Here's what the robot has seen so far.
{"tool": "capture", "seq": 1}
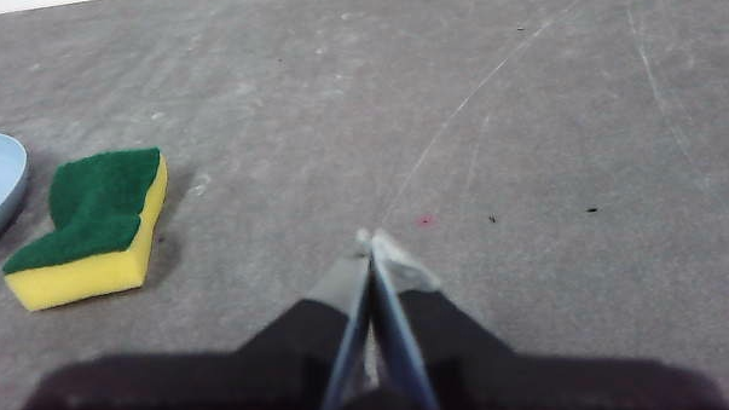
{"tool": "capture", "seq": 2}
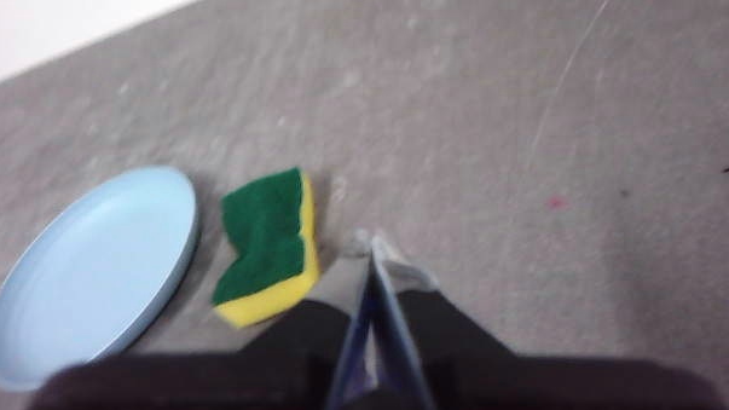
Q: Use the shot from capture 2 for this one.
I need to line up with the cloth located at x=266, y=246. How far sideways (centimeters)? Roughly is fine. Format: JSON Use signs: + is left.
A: {"left_cm": 7}
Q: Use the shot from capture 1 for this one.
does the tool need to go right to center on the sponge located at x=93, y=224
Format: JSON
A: {"value": false}
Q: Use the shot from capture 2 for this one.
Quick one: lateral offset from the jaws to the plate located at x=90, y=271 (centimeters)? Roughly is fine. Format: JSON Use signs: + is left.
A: {"left_cm": 24}
